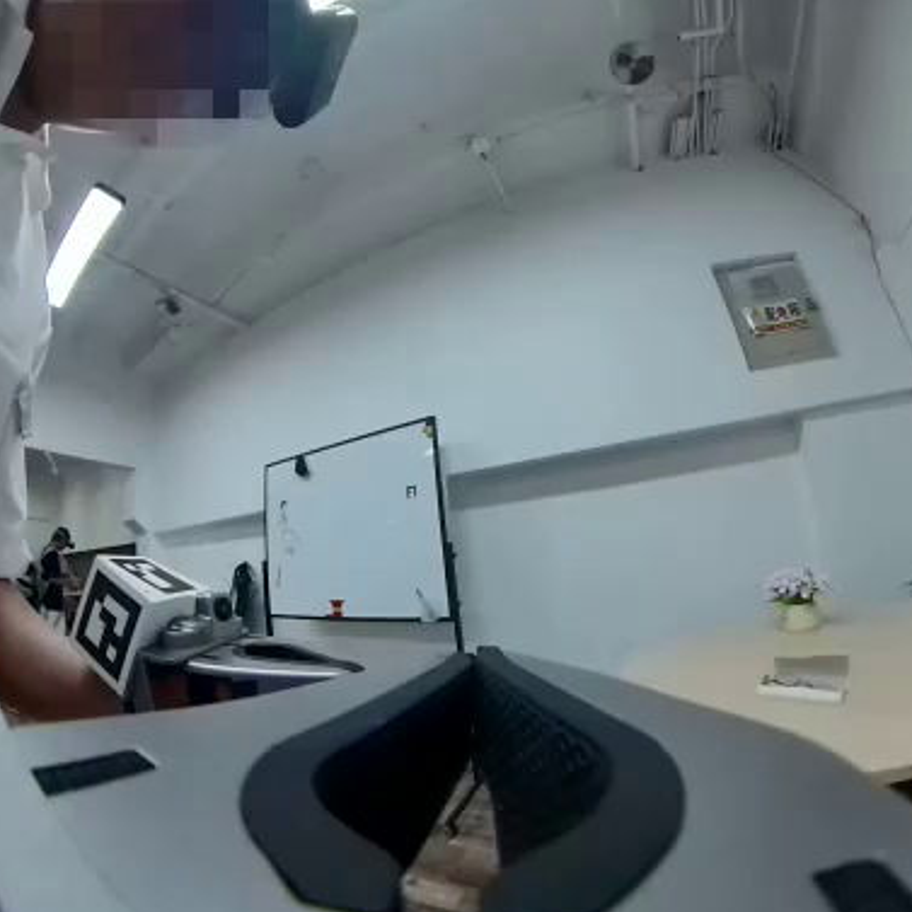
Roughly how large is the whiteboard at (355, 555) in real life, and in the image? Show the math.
Real span ≈ 86.5 cm
Opposite edges: (346, 443), (361, 617)
Span in pixels = √((361 - 346)² + (617 - 443)²) = 175 px
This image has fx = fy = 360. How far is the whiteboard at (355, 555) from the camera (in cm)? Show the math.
Distance from the camera = focal length · real span / span in pixels = 360 · 86.5 / 175 = 177.9 cm
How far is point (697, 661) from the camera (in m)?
0.795
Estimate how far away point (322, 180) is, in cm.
169.7
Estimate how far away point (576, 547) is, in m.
1.612
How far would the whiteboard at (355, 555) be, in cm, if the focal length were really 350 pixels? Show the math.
Distance from the camera = focal length · real span / span in pixels = 350 · 86.5 / 175 = 173.0 cm
